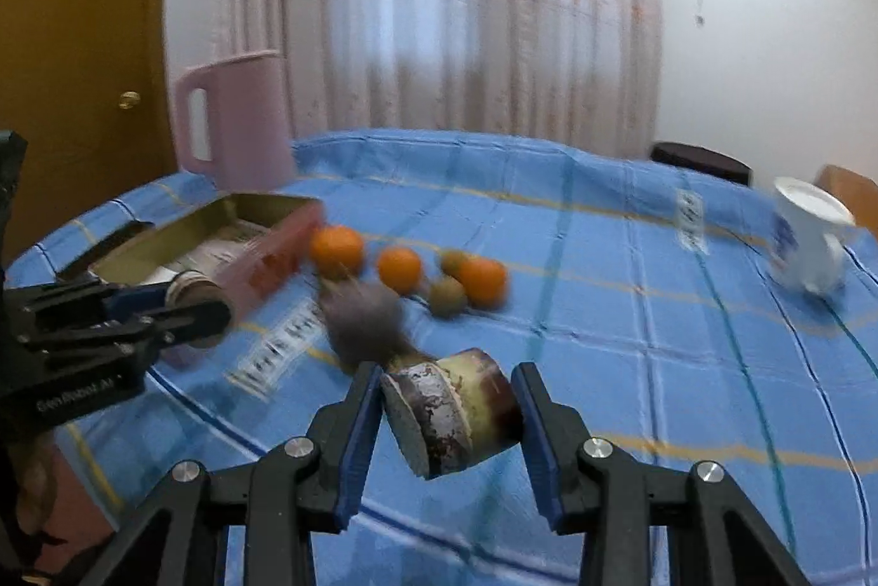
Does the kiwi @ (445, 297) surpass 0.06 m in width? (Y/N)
N

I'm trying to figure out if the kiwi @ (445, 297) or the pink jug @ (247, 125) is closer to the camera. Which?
kiwi

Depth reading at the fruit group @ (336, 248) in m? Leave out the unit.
0.306

